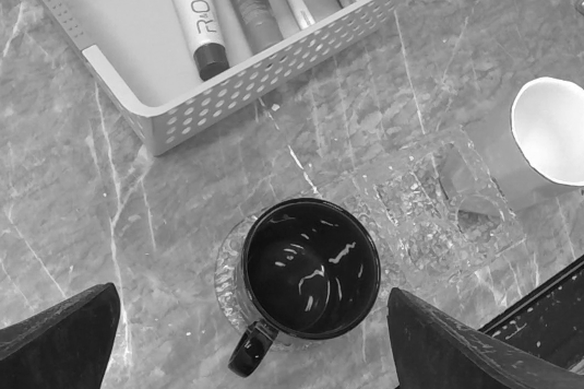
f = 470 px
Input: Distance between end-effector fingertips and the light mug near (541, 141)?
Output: About 34.2 centimeters.
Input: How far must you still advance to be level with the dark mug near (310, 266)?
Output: About 13.8 centimeters.
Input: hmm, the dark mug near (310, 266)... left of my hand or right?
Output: Right.
